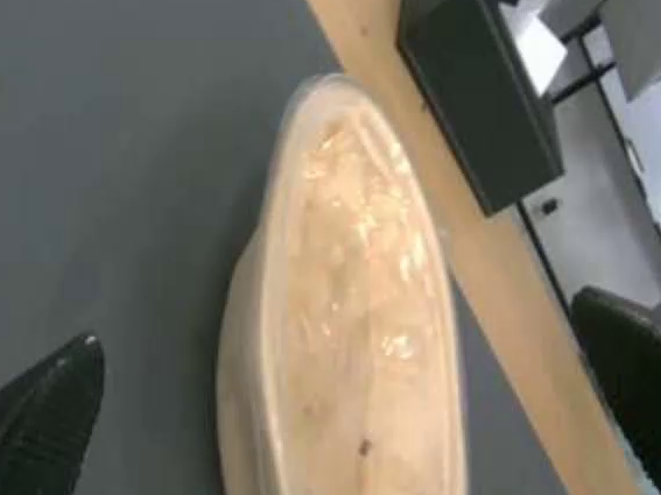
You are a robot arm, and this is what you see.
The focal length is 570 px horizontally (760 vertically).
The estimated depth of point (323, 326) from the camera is 272 millimetres.
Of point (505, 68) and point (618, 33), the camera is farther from point (618, 33).
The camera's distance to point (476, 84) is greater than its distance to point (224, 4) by 261 millimetres.
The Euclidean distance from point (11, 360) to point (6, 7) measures 105 millimetres.
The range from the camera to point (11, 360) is 170 millimetres.
